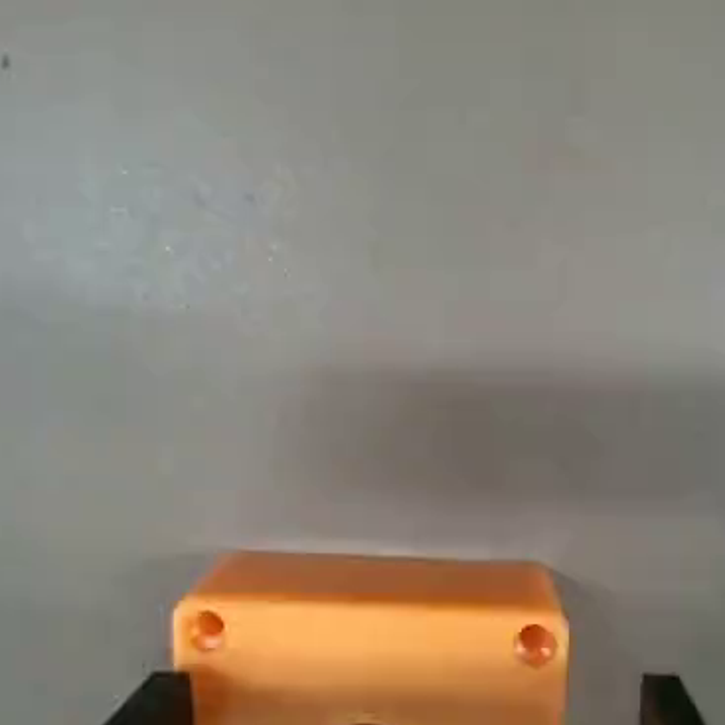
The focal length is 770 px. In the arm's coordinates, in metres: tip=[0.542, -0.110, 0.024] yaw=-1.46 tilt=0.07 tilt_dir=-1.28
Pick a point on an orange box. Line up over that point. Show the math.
Orange box: pixel (382, 694)
Spot straight below the gripper: (421, 686)
Offset right in the picture ~ -0.008 m
Offset up in the picture ~ 0.001 m
Picture right, in the arm's axes = (cos(yaw), sin(yaw)) = (cos(-1.46), sin(-1.46)) = (0.111, -0.994)
Picture up, in the arm's axes = (-sin(yaw), cos(yaw)) = (0.994, 0.111)
Move = offset right * picture right + offset up * picture up = -0.008 * (0.111, -0.994) + 0.001 * (0.994, 0.111) = (0.000, 0.008) m
Goal = tip + move = (0.542, -0.110) + (0.000, 0.008) = (0.542, -0.102) m
Length of the move = sqrt(0.000**2 + 0.008**2) = 0.008 m
Already lined up (within 0.02 m)? 0.008 < 0.02, so yes
